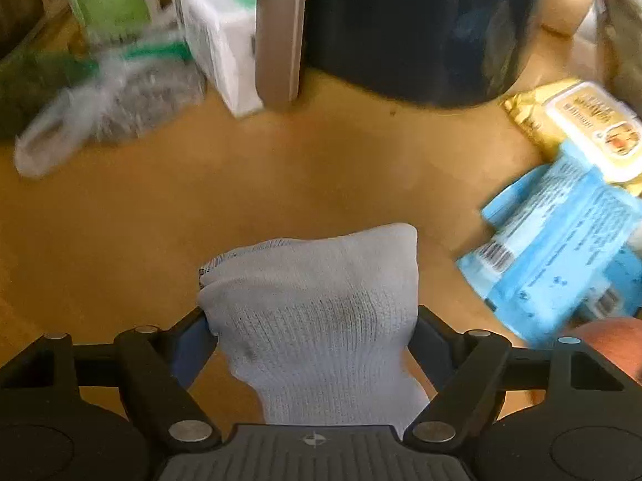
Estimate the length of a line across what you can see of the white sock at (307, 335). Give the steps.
Physical size ≈ 5.7 cm
Opposite edges: (218, 341), (413, 328)
Size in pixels = √((413 - 218)² + (341 - 328)²) = 195 px
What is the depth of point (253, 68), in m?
0.285
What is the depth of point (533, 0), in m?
0.245
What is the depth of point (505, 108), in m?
0.316
